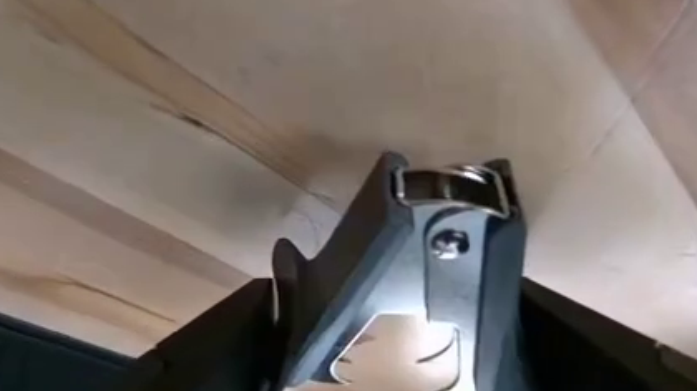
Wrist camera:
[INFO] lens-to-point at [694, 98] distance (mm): 77
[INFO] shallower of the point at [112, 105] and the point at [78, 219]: point at [112, 105]
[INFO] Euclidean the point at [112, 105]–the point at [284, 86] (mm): 32
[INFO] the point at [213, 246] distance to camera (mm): 132
